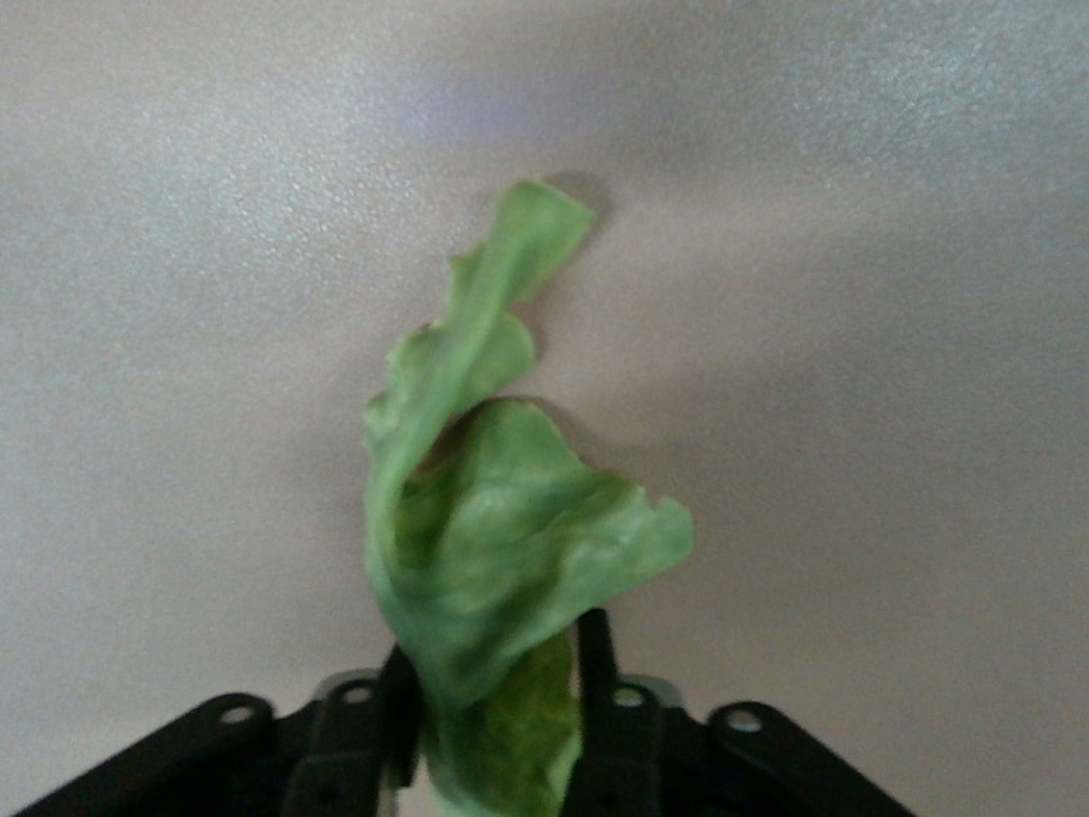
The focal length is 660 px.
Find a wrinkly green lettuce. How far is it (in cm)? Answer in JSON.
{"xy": [497, 537], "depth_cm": 12.9}
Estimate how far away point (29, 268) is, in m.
0.133
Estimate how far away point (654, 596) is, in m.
0.159
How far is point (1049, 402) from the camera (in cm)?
13.9
